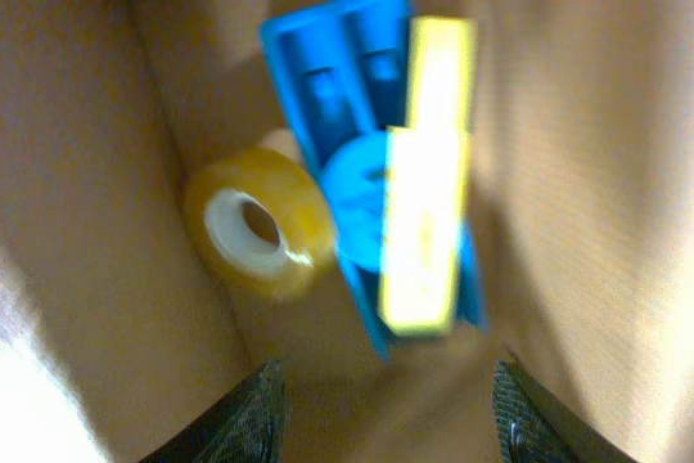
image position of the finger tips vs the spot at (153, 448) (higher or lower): Higher.
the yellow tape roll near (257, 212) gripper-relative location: Left by 0.054 m, up by 0.008 m, forward by 0.081 m.
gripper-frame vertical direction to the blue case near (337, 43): Up.
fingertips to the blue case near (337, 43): 0.117 m.
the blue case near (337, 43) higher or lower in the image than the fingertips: Higher.
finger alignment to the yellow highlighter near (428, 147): Right by 0.012 m, up by 0.037 m.
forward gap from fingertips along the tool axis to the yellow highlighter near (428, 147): 0.071 m.
